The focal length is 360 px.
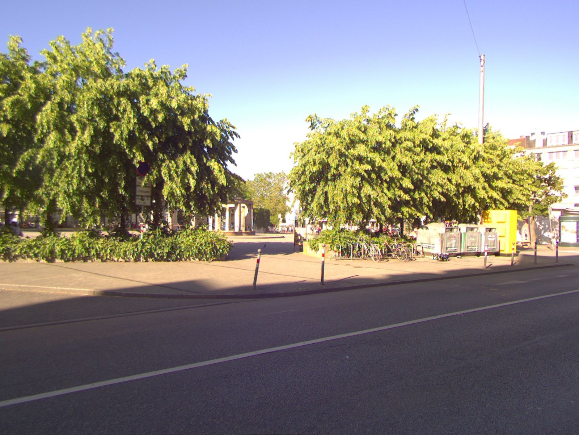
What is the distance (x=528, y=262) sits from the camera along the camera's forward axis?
52.0ft

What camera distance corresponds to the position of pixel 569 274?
39.1 ft

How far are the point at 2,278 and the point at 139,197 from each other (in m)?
5.26

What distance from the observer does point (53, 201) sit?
12.1m

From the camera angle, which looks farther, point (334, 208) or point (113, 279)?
point (334, 208)

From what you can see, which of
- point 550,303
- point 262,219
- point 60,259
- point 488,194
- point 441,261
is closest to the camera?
point 550,303

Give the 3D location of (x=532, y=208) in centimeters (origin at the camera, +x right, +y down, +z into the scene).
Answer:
(2108, -72, 3190)

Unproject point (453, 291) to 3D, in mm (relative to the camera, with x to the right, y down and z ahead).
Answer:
(3846, 1674, 8565)

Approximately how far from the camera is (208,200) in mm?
14557

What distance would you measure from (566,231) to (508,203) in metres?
15.5

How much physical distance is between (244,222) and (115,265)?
2546 centimetres

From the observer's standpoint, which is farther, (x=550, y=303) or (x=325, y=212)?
(x=325, y=212)

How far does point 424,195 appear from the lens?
17.5 meters

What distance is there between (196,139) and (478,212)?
1652 centimetres

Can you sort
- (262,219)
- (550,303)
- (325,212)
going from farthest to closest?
1. (262,219)
2. (325,212)
3. (550,303)

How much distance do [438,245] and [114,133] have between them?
1457 cm

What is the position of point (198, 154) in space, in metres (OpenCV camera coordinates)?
(-3.57, -2.38, 13.85)

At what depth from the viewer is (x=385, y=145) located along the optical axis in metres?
16.4

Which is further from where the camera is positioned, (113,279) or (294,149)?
(294,149)

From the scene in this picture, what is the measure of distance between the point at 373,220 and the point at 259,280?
9.27m

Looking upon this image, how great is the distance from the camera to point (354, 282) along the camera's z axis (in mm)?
9824

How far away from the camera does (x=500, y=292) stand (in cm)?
854

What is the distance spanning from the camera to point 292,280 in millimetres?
9880
